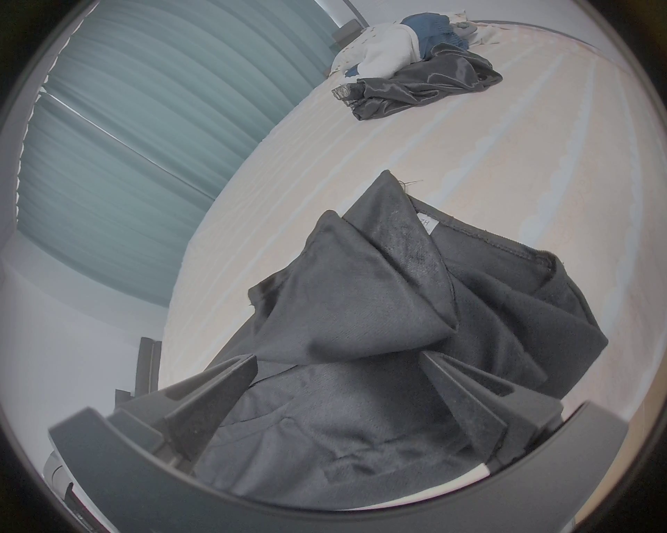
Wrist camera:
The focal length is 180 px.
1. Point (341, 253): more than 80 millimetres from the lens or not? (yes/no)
yes
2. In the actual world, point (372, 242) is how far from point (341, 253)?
28 millimetres
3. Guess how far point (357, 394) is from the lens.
102 millimetres
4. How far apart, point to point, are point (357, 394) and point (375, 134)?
304 millimetres
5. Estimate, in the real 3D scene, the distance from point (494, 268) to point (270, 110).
1587 millimetres
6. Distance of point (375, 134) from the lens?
222 millimetres
